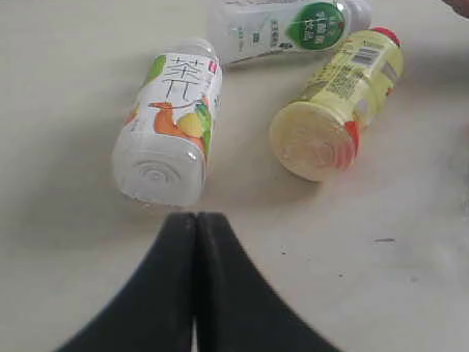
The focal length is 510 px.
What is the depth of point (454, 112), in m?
0.483
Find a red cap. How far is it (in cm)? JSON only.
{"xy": [385, 31], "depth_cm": 49.8}
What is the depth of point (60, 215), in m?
0.355
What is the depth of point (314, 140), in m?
0.375
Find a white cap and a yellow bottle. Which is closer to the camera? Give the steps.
White cap: pixel (361, 12), depth ≈ 54.8 cm
Yellow bottle: pixel (313, 133), depth ≈ 37.3 cm
Comparison: 37.3 < 54.8
Closer to the camera: yellow bottle
